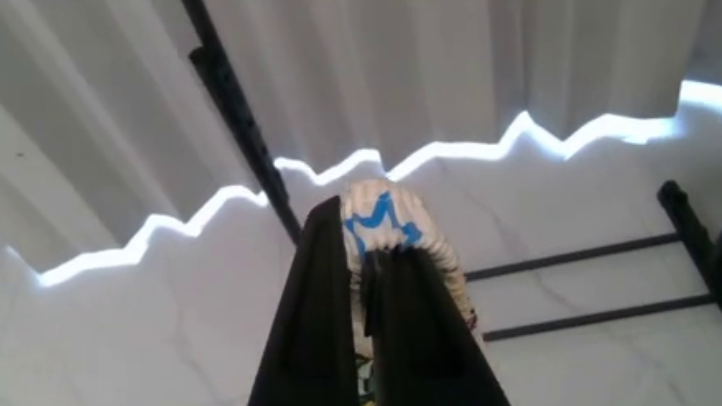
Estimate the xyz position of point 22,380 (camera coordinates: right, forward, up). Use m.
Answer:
(-0.807, 1.186, -0.424)

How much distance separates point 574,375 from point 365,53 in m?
0.754

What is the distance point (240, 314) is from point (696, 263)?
939 millimetres

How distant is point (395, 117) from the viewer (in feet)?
4.275

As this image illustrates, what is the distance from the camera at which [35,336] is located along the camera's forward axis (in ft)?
4.104

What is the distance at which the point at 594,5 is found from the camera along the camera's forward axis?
1.120m

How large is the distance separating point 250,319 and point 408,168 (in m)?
0.540

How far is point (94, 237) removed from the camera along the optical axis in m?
1.391

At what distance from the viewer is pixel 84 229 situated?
1381 millimetres

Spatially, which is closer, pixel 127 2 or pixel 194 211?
pixel 127 2

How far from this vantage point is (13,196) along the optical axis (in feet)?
4.380

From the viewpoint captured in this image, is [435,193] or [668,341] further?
[435,193]

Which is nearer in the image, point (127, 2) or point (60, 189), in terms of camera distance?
point (127, 2)

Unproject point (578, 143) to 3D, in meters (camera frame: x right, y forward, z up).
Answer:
(0.508, 1.336, 0.139)

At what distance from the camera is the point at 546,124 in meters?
1.348

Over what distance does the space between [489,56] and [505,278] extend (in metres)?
0.470

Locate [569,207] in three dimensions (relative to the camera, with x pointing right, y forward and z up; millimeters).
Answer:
(458, 1246, -12)

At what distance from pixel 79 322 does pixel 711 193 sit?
1.461 meters

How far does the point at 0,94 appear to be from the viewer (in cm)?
108.9

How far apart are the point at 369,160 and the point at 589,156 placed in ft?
1.701

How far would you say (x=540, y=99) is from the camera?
130.6cm
